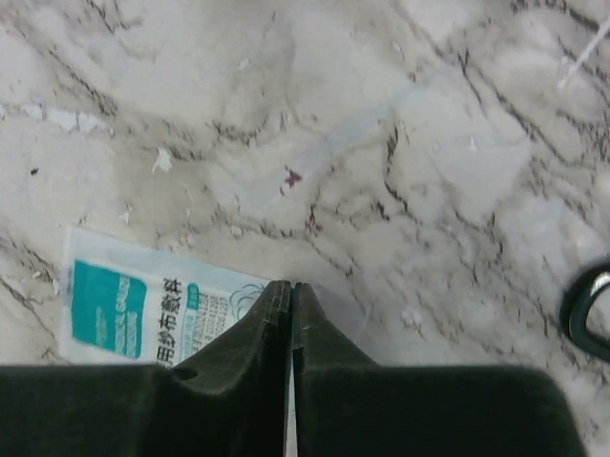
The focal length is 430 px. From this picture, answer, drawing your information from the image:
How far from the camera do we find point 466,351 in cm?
14.5

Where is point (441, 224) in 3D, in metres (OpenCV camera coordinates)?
(0.043, -0.001, 0.135)

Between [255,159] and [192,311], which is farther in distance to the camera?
[192,311]

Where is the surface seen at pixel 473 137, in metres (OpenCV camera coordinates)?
(0.049, -0.027, 0.126)

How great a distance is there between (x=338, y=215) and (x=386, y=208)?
16 millimetres

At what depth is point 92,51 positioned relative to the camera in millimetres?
147

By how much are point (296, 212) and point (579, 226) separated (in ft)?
0.28

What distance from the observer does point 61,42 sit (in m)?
0.15

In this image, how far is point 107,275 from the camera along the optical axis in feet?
0.56

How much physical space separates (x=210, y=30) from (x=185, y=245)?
7.3 centimetres

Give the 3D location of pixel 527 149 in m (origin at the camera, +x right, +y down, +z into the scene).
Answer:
(0.064, -0.023, 0.124)

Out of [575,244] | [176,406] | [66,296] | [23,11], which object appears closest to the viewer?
[176,406]

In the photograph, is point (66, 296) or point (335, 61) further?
point (66, 296)

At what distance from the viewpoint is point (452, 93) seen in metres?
0.12

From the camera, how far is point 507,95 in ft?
0.40

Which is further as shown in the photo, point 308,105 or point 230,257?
point 230,257

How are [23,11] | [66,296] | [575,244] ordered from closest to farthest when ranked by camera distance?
[575,244] → [23,11] → [66,296]

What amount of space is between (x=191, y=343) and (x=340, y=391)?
0.490ft

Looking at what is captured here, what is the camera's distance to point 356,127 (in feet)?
0.44

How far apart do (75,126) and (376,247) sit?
0.12 meters

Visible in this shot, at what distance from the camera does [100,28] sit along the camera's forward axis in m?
0.14

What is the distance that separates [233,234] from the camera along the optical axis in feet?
0.50

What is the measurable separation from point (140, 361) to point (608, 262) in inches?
6.76
